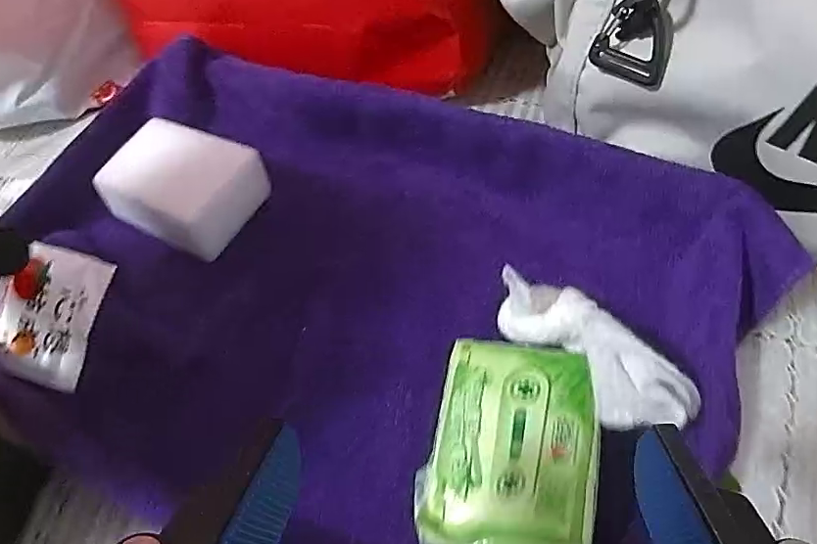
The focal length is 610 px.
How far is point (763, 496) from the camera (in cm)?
19.5
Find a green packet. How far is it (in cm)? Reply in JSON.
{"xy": [506, 487], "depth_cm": 17.5}
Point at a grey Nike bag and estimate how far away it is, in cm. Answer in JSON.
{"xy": [774, 5], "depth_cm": 19.0}
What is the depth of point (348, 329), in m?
0.240
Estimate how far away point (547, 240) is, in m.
0.261
